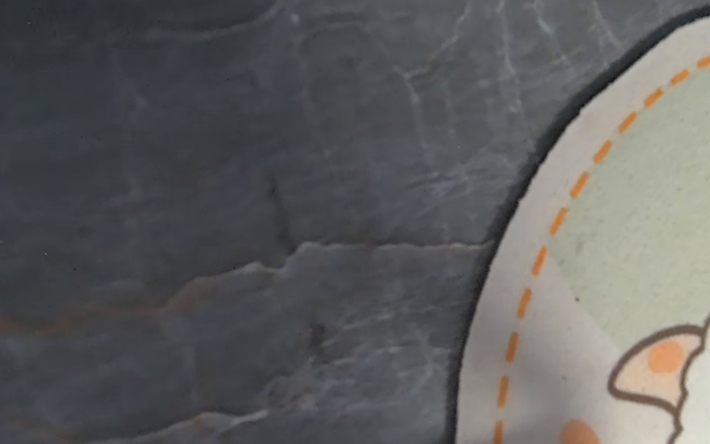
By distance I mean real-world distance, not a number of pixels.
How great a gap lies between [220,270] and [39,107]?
28 mm

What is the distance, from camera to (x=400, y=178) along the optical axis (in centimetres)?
9.3

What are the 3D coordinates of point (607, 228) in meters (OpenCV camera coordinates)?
(0.049, 0.001, 0.099)

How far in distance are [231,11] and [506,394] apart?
0.241 feet

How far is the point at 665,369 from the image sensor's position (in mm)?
103

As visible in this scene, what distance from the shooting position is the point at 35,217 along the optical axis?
0.085 m

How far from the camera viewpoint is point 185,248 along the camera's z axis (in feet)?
0.288

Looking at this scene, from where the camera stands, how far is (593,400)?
10.0 cm

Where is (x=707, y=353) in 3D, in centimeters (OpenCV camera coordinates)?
(7.8, 2.8, 10.5)

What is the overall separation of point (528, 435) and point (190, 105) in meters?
0.077

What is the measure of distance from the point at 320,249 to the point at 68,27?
0.041 m

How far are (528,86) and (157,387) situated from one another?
0.075 meters

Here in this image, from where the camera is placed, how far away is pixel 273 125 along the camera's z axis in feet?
0.293

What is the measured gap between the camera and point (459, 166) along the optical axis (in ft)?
0.311

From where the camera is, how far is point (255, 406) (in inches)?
3.56

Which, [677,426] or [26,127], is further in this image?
[677,426]

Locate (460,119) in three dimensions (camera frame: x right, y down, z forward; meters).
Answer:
(0.019, -0.016, 0.094)

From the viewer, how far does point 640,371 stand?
10.2 cm
